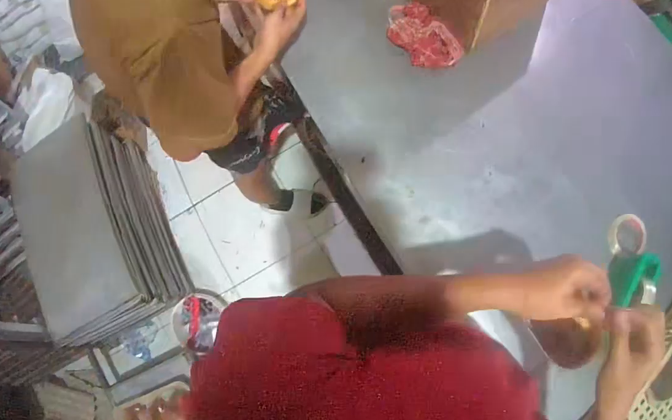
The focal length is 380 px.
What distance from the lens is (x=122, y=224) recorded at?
3.642ft

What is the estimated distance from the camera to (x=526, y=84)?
684mm

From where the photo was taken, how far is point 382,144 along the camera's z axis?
702 millimetres

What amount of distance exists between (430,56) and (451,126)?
0.515ft

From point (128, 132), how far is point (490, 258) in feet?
5.063

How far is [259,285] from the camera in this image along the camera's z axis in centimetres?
149.1

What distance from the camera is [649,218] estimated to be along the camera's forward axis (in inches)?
24.53

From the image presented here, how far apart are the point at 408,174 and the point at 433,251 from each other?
149mm

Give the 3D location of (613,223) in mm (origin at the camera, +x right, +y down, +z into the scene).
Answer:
(553, 54, 616)

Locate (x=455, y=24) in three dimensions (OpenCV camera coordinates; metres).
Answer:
(0.240, -0.372, 0.669)

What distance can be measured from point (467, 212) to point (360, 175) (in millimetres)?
205

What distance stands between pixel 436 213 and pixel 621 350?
408mm

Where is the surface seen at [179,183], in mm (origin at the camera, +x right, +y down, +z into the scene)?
(-703, -95, 1599)

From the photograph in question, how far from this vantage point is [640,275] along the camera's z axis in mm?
509

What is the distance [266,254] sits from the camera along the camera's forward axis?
5.014 feet

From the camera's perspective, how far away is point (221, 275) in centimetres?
146.8

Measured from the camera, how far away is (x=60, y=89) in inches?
52.27

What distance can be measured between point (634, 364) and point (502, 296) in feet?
0.594
